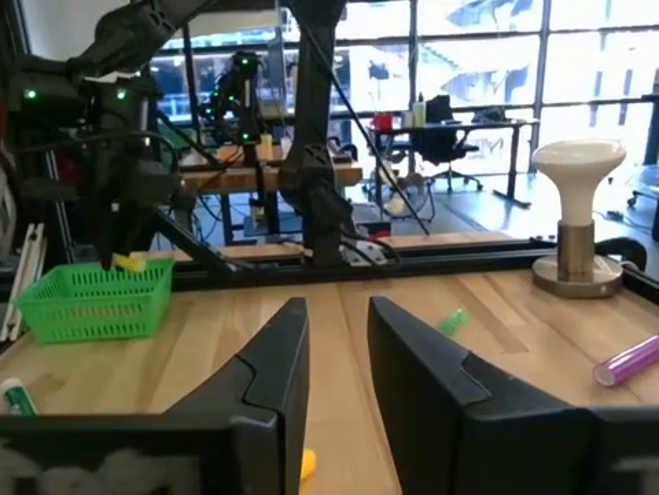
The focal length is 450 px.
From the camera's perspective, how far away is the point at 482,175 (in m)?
4.049

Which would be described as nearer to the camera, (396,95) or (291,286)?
(291,286)

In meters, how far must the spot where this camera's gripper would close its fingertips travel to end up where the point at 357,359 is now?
0.338

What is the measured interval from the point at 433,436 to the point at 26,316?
0.513 meters

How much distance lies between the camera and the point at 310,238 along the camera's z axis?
61.5 cm

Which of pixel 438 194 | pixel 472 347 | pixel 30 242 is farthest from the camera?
pixel 438 194

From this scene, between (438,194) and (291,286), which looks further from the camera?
(438,194)

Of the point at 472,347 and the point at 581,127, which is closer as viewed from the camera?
the point at 472,347

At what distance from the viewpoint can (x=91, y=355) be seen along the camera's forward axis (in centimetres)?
45.1

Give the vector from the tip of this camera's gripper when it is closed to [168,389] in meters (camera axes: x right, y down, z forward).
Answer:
(-0.149, 0.110, 0.283)

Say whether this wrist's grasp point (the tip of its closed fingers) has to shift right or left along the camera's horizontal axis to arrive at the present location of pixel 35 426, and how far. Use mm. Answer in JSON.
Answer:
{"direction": "left", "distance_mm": 27}

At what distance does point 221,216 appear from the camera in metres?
2.720

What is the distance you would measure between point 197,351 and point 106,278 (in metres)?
0.189

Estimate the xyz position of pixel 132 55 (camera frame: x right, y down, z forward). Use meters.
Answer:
(-0.209, -0.203, 0.458)

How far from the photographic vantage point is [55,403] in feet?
1.234

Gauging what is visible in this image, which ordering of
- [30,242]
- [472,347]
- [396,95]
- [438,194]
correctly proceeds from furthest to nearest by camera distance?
[438,194]
[396,95]
[30,242]
[472,347]

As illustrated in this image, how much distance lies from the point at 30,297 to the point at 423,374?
1.720 ft

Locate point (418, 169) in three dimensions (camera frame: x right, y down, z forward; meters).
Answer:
(0.747, -0.661, 3.850)

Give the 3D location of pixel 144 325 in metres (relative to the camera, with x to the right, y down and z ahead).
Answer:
(-0.202, 0.085, 0.477)

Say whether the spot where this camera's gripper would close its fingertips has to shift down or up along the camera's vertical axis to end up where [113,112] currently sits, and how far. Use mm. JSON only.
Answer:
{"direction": "up", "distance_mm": 161}

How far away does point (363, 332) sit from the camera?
484mm

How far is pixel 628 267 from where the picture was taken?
1.889ft

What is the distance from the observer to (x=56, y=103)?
439 millimetres

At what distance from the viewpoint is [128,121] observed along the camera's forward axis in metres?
0.465

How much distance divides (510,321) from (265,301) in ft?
0.936

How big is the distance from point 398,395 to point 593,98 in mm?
4788

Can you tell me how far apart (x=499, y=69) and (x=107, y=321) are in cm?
420.6
